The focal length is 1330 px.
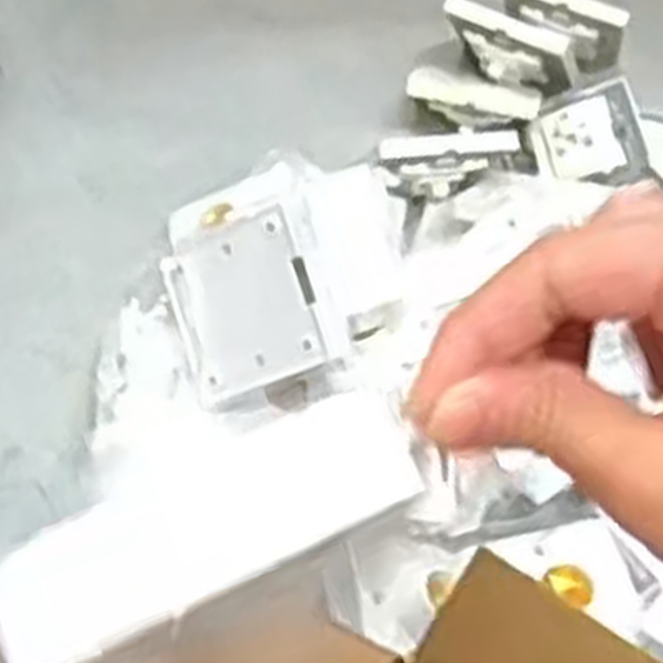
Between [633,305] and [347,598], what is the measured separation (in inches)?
17.38

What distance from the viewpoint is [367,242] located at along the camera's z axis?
702mm

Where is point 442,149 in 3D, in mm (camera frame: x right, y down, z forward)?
(66, -108, 808)

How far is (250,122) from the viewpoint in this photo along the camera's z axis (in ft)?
3.079

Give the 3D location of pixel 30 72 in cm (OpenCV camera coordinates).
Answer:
(-20.8, -17.9, 91.8)

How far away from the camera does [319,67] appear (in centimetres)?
97.4

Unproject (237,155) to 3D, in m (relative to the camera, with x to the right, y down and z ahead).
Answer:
(-0.065, -0.120, 0.915)

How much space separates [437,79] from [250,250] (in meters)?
0.276

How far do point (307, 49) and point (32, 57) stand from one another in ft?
0.652

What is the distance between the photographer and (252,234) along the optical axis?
66.7 centimetres

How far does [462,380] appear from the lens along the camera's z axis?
24.5 centimetres

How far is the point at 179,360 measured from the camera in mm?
718

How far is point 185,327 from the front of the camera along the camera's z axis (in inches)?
27.42

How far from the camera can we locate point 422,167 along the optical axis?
2.668 feet

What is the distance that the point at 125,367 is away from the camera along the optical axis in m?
0.716
